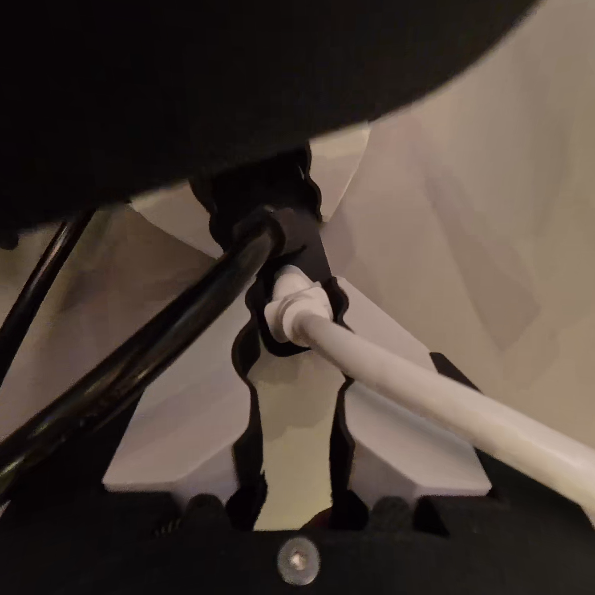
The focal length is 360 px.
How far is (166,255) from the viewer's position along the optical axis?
0.590ft

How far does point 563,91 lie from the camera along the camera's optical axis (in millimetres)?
170

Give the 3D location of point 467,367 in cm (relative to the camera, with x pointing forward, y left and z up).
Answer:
(18.3, -8.7, -3.7)

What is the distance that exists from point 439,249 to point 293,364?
0.304 ft

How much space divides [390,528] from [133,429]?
0.051 m

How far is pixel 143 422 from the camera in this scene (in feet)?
0.239

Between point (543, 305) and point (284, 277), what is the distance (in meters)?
0.137

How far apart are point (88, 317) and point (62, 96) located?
0.606 ft

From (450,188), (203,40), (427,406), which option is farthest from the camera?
(450,188)

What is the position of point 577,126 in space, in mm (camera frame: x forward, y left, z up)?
(171, -131, 79)

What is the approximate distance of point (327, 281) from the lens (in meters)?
0.140

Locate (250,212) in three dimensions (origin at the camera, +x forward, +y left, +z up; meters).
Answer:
(0.137, 0.018, 0.031)

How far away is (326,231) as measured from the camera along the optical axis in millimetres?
178

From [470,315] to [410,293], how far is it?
3.2 cm

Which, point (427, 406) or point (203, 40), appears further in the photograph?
point (427, 406)

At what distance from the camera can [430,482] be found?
0.203 ft

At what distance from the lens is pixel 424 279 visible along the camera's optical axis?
179 millimetres

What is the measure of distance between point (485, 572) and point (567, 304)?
175 mm

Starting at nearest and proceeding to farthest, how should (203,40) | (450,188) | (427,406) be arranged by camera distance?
(203,40) → (427,406) → (450,188)

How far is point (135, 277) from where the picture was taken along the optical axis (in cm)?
18.1

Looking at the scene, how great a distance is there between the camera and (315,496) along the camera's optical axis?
191mm
